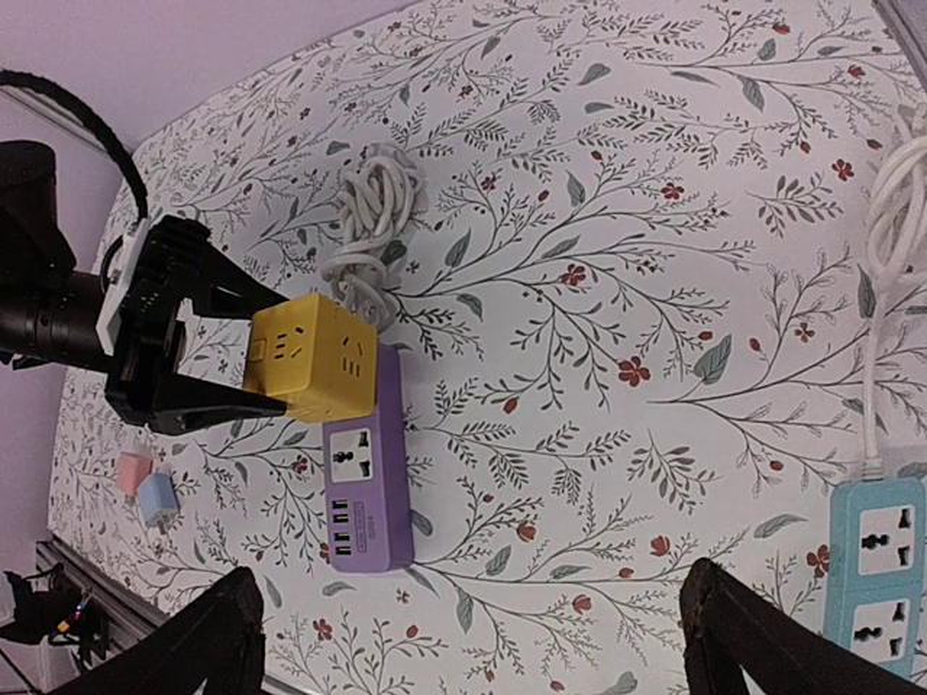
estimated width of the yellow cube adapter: 0.078 meters
